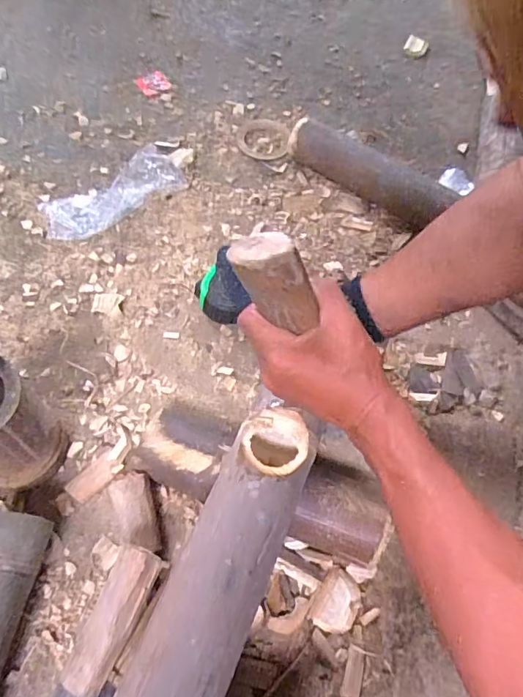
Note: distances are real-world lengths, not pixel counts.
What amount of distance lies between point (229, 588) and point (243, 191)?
591mm

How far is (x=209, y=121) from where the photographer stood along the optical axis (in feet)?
2.796

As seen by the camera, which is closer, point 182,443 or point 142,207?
point 182,443

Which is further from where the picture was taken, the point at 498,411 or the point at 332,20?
the point at 332,20

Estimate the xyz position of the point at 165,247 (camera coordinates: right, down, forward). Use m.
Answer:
(-0.144, -0.150, 0.727)

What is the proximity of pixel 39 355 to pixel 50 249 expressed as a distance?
178mm

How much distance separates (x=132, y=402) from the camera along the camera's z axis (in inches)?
23.57

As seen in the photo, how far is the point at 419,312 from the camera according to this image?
1.584ft

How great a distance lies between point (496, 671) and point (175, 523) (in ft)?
1.208

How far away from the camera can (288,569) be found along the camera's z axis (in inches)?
20.42

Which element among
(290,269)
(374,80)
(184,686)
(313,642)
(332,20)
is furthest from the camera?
(332,20)

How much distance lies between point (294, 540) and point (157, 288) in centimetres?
38.0

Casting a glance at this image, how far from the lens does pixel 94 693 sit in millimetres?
428

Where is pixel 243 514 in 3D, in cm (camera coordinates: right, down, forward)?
(-1.6, 14.9, 43.8)

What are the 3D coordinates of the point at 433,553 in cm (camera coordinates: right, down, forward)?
(10.0, 12.0, 28.4)

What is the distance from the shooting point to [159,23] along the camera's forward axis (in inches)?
36.84

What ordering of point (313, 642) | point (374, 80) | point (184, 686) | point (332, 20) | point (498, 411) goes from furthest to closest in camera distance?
point (332, 20) > point (374, 80) > point (498, 411) > point (313, 642) > point (184, 686)

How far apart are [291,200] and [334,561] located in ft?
1.741

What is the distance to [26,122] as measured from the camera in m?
0.804

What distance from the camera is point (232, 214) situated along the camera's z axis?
2.510 ft

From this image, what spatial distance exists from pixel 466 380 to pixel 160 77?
0.750m

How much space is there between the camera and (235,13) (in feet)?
3.321

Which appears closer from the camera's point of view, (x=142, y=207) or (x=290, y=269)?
(x=290, y=269)
